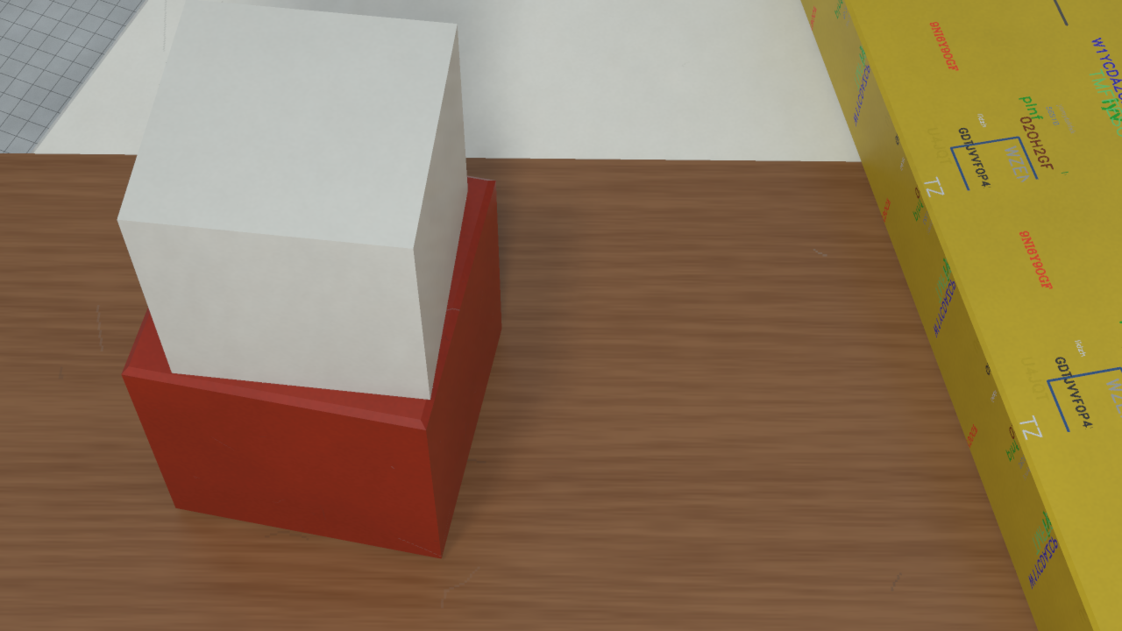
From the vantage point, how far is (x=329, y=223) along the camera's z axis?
24.8 cm

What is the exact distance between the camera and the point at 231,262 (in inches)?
10.00

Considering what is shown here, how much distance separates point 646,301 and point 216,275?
120mm

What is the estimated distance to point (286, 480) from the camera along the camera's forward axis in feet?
1.008

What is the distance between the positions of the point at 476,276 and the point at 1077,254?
4.64 inches

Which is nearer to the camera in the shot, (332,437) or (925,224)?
(332,437)

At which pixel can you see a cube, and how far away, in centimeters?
[301,197], 25.0 centimeters

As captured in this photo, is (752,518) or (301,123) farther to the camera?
(752,518)

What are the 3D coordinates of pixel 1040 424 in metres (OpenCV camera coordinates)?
(0.087, 0.020, 0.311)

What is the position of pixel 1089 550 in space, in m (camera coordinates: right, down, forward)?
(0.092, 0.041, 0.297)

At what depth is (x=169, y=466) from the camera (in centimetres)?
31.2

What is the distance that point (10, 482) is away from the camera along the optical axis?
331 millimetres

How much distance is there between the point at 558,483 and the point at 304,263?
0.319 feet

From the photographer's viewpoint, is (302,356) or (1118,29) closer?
(302,356)

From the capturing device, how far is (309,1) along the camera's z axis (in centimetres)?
40.0

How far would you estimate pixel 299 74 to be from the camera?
10.35 inches

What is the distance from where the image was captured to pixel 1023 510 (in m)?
0.313
